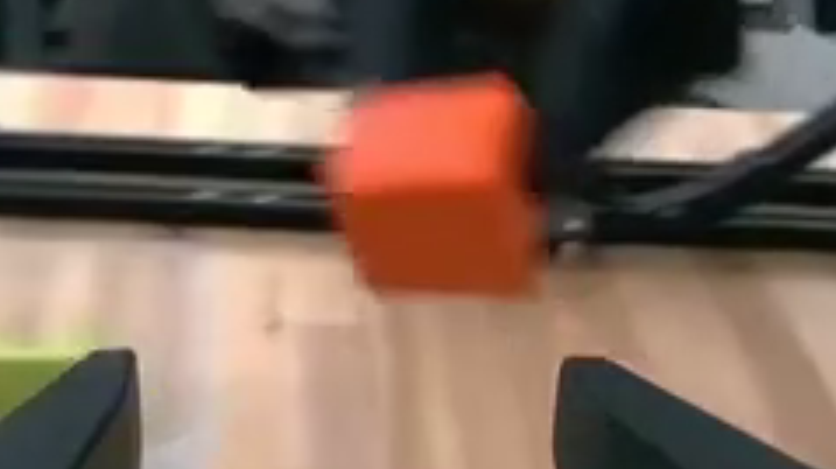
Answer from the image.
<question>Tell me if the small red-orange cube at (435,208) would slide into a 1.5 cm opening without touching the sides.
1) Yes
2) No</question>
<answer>2</answer>
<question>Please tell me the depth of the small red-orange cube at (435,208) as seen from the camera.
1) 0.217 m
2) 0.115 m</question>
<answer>1</answer>
